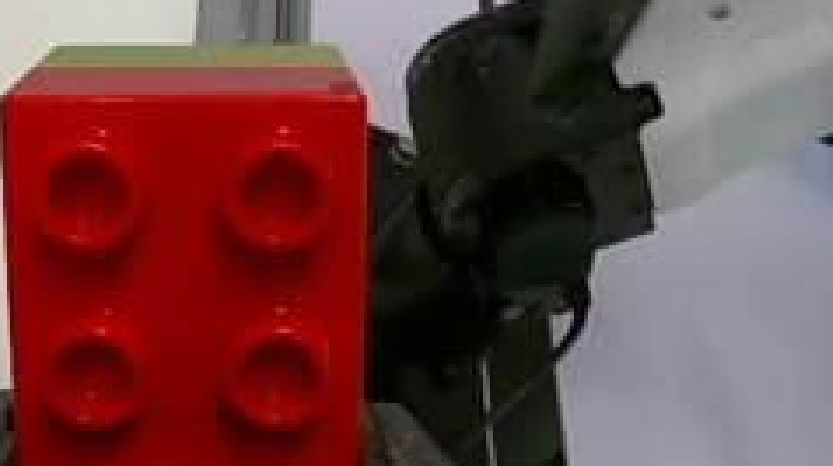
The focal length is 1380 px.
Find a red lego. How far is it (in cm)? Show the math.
Pixel: (183, 194)
Endpoints: (15, 395), (362, 395)
Apparent span = 362 - 15 = 347 px
Real span ~ 3.1 cm
Distance from the camera = focal length * real span / apparent span = 1380 * 3.1 / 347 = 12.3 cm
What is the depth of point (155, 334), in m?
0.122
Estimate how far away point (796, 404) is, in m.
0.647
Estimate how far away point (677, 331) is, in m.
0.638
